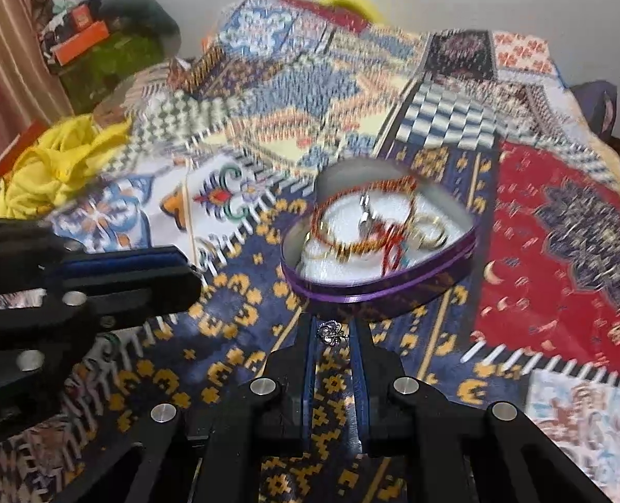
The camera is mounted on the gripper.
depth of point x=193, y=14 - 1.22 m.
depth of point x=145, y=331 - 0.15 m.
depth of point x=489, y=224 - 0.18 m.
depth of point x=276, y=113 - 0.27 m.
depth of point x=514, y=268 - 0.15 m.
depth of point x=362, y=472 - 0.11 m.
